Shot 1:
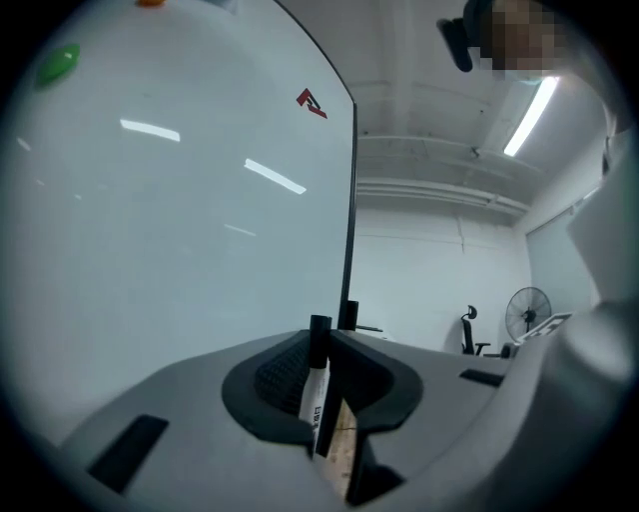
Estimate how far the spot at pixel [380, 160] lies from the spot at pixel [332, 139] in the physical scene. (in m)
2.67 m
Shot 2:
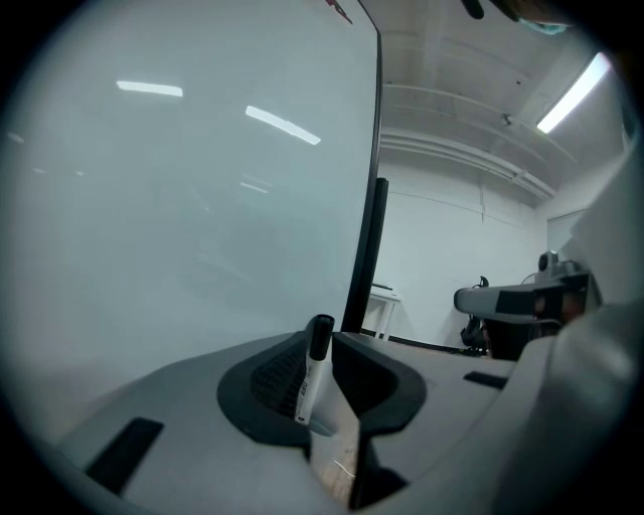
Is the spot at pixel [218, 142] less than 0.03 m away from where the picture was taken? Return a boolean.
false
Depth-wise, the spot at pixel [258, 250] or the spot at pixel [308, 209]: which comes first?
the spot at pixel [258, 250]
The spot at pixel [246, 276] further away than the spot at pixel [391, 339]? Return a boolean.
false
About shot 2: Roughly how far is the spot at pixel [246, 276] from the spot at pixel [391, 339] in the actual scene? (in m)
2.51 m
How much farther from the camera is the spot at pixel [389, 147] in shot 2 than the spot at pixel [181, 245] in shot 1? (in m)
1.75 m
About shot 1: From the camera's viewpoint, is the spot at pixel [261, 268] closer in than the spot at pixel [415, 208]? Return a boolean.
true
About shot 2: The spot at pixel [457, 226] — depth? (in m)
1.75 m
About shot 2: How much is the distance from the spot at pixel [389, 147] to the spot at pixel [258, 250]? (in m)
2.57 m
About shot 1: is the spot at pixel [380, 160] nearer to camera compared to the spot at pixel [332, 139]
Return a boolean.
false
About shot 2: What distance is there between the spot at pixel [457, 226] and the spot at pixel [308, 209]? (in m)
2.61 m
